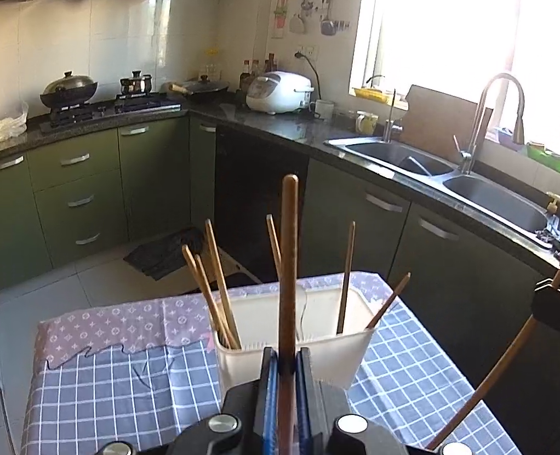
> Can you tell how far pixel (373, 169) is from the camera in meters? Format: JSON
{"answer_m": 0.96}
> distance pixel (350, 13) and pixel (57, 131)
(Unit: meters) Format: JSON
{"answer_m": 1.50}
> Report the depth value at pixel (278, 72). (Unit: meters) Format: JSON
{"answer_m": 1.58}
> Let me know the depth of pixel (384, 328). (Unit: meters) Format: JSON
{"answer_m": 0.50}
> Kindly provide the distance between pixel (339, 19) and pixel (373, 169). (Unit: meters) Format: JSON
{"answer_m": 1.04}
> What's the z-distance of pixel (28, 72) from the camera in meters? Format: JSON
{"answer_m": 1.37}
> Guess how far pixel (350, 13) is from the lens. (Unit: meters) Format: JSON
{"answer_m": 1.43}
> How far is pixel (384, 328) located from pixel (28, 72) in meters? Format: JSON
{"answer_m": 2.11}
